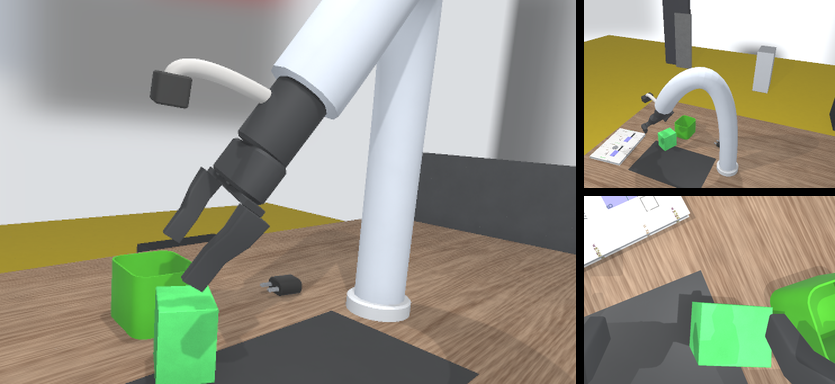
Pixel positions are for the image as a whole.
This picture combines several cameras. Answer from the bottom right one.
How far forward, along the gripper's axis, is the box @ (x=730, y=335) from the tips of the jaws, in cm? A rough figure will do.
Estimated 4 centimetres.
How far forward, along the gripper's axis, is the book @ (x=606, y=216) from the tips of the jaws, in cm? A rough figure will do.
Estimated 15 centimetres.
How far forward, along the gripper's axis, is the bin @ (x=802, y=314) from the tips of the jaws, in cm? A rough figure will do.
Estimated 7 centimetres.
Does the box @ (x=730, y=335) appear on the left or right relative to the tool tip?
I'm going with right.
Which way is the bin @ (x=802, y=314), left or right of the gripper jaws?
Right, that's it.
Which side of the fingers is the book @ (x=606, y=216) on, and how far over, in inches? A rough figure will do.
Probably 4 inches to the left.
